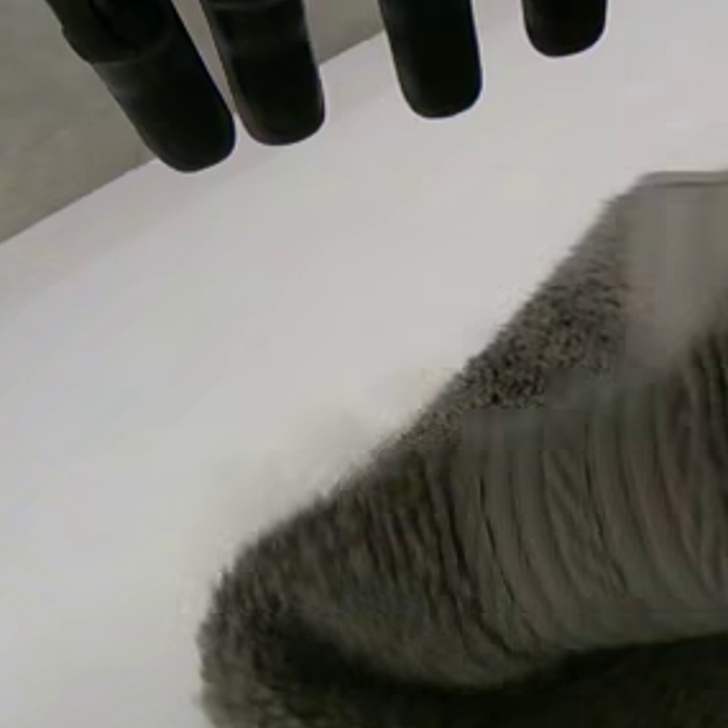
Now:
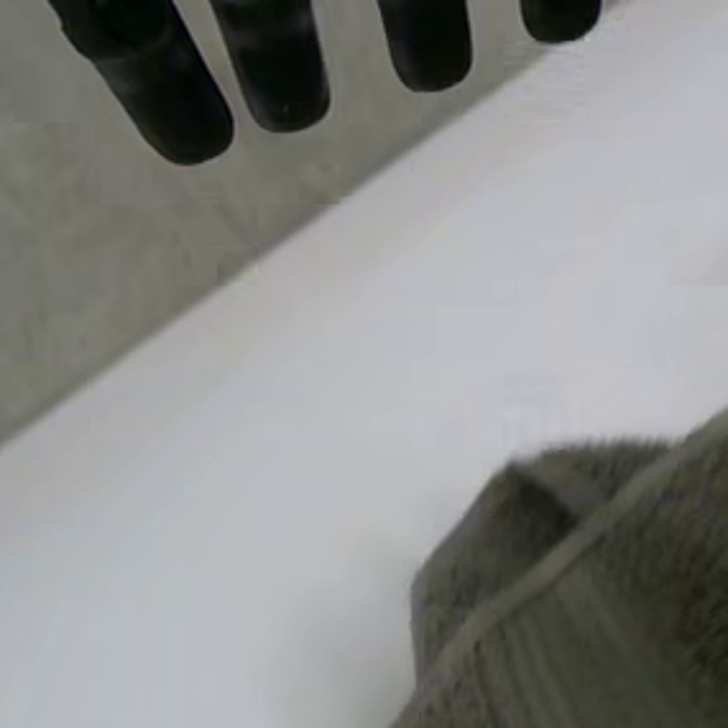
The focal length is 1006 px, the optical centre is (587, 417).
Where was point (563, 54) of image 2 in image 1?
out of view
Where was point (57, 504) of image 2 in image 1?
out of view
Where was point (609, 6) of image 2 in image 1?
out of view
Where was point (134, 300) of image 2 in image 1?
[37, 172]
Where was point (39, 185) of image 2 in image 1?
out of view
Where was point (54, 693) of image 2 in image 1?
out of view
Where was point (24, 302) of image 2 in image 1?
out of view
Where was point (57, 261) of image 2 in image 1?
out of view
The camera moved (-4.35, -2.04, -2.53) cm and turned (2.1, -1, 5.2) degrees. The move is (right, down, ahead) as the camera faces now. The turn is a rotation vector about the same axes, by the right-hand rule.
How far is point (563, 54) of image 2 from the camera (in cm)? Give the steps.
Same point in image 1: out of view, so can't triangulate
Depth by eye: about 74.7 cm
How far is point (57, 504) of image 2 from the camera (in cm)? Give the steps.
Same point in image 1: out of view, so can't triangulate
Depth by eye: about 48.8 cm
